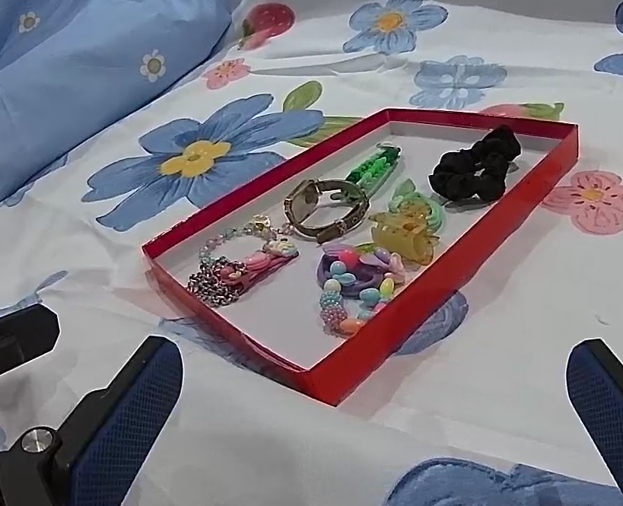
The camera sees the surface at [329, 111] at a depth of 521 mm.
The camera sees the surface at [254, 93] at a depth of 612 mm.
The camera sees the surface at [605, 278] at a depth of 221 mm.
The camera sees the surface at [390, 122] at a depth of 469 mm.
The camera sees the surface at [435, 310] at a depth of 239 mm.
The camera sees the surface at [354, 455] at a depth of 152 mm.
